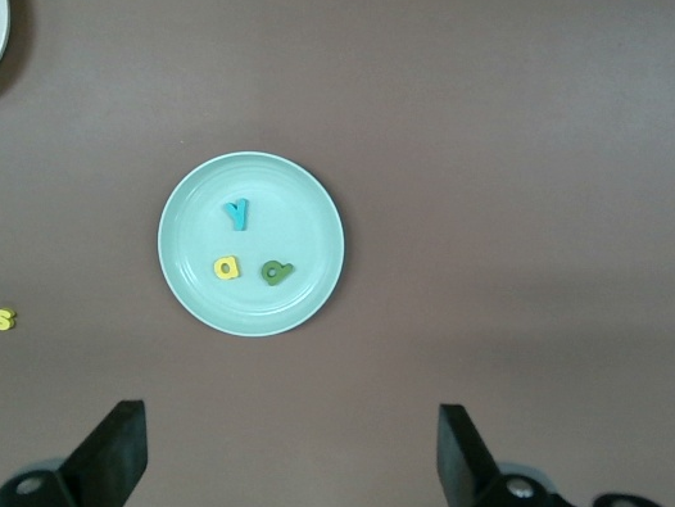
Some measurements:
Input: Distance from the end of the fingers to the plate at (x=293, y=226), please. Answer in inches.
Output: Estimated at 15 inches.
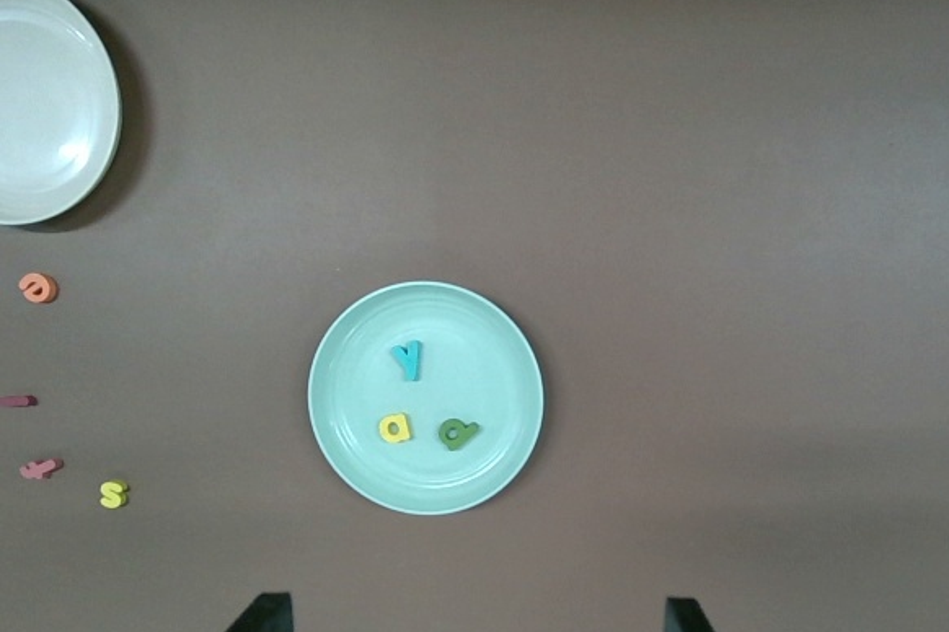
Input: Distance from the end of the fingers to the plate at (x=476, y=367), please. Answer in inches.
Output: Estimated at 15 inches.
